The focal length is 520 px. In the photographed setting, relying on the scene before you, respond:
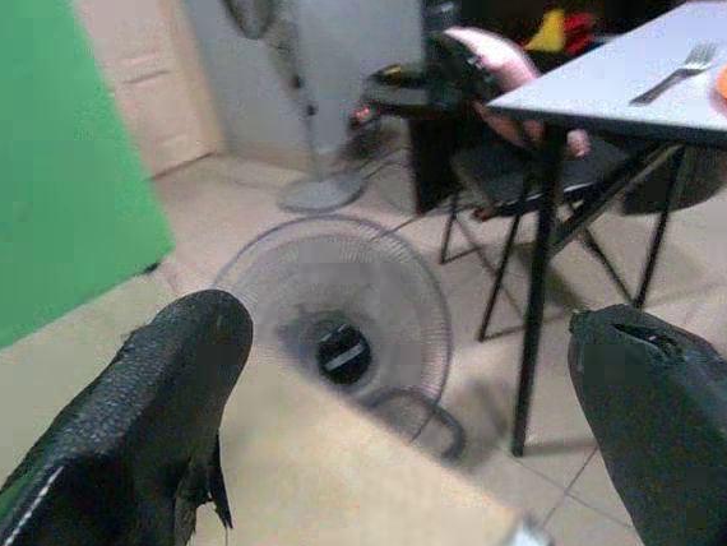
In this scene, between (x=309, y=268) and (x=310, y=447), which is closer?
(x=310, y=447)

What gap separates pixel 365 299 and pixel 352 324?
4.9cm

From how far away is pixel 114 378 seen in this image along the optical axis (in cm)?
6.6

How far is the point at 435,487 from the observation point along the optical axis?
0.901 feet

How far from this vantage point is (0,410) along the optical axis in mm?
386

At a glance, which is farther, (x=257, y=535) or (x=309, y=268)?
(x=309, y=268)

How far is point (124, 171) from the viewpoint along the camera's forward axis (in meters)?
0.408

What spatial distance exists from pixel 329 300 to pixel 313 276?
51 mm

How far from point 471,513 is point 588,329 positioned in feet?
0.655

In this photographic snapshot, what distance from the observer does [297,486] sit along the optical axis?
29.0 cm

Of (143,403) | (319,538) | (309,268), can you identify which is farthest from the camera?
(309,268)

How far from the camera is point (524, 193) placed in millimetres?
1072

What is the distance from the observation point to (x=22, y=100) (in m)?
0.348

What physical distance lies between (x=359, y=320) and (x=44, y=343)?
1.751ft

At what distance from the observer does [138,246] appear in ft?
1.429

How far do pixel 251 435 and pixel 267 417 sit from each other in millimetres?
15

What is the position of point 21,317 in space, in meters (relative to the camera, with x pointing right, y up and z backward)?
(-0.258, -0.033, -0.390)

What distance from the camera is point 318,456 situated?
0.997 feet

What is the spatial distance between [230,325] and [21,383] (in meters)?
0.407

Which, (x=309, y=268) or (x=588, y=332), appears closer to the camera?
(x=588, y=332)

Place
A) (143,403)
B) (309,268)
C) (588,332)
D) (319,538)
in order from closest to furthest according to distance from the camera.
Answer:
(143,403) → (588,332) → (319,538) → (309,268)

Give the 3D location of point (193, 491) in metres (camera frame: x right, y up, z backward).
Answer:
(-0.025, -0.032, -0.076)

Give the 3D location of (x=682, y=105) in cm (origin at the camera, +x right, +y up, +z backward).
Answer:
(36.0, 18.9, -58.6)
